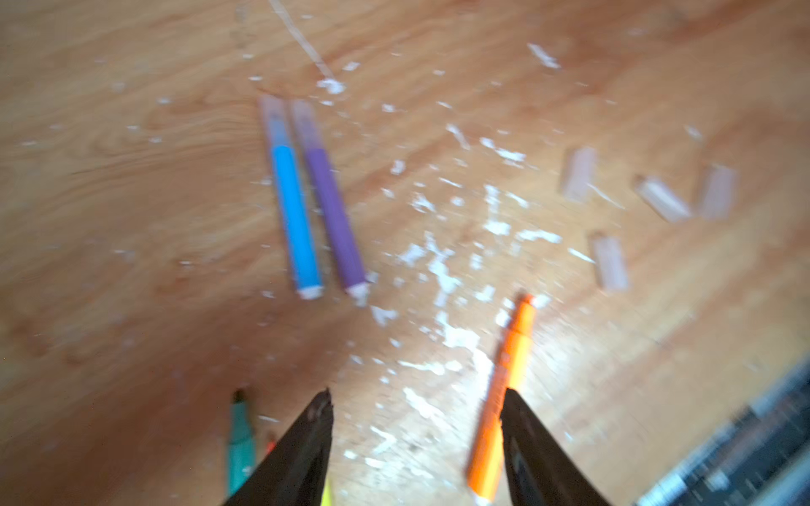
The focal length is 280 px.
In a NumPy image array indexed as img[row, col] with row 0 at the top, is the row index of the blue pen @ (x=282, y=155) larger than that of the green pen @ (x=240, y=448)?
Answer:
no
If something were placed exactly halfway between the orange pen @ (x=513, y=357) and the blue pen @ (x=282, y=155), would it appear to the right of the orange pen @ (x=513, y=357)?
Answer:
no
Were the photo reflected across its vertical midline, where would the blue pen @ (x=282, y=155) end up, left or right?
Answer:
right
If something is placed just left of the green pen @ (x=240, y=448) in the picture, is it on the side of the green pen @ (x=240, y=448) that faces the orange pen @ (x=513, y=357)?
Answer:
no
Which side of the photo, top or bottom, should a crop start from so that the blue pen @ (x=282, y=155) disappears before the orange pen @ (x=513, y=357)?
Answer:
top
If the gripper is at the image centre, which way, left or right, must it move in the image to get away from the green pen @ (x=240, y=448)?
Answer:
right
